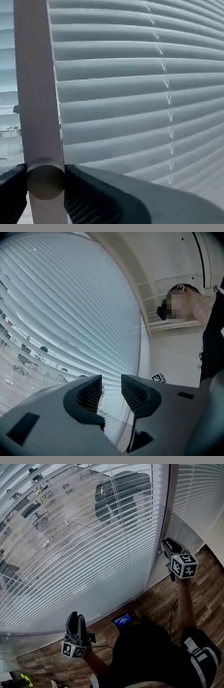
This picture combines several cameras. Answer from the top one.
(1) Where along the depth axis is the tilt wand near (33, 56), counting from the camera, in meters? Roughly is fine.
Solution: Its depth is about 0.09 m.
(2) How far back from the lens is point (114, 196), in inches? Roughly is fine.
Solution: It's about 3 in away.
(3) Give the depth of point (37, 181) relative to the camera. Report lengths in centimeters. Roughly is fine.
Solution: Point (37, 181) sits about 9 cm away.
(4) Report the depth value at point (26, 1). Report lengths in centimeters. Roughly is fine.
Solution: 8 cm.
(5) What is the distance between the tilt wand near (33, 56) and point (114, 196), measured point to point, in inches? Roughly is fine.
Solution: I'd say 4 in.
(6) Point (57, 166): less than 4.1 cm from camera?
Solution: no
